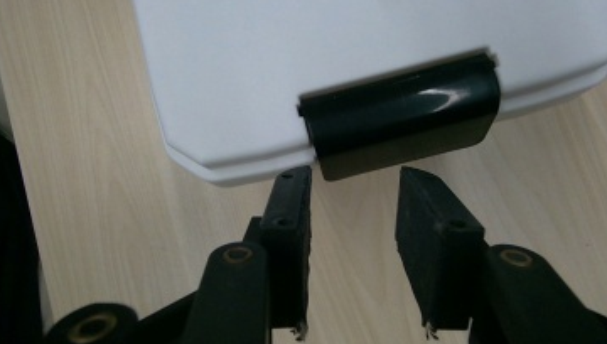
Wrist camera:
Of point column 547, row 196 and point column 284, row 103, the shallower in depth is point column 284, row 103.
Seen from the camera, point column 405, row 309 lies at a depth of 10.2 inches.
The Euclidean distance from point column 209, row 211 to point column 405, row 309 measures 6.3 inches.
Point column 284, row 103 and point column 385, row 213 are 6.4 inches apart.
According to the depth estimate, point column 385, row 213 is 10.5 inches from the camera.
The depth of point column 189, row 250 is 10.9 inches.
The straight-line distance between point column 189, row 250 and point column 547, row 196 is 10.4 inches.
